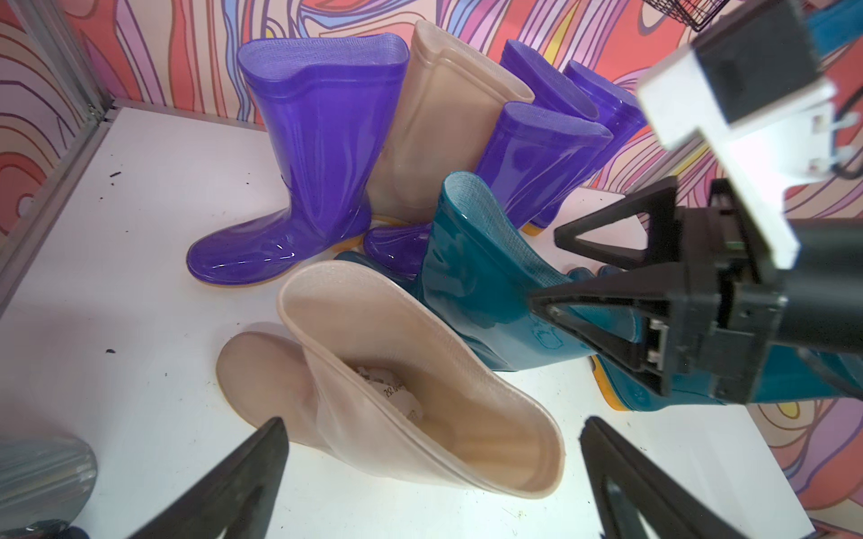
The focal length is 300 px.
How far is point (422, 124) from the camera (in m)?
0.398
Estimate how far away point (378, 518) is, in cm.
32.9
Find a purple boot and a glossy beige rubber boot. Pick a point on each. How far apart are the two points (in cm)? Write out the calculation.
Purple boot: pixel (325, 85), depth ≈ 25.4 cm
Glossy beige rubber boot: pixel (483, 440), depth ≈ 21.3 cm
Gap in the image plane ≈ 28.8 cm
Depth gap = 25.4 - 21.3 = 4.1 cm
Distance = √(gap in the image plane² + depth gap²) = √(28.8² + 4.1²) = 29.1 cm
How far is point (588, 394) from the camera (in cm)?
49.3
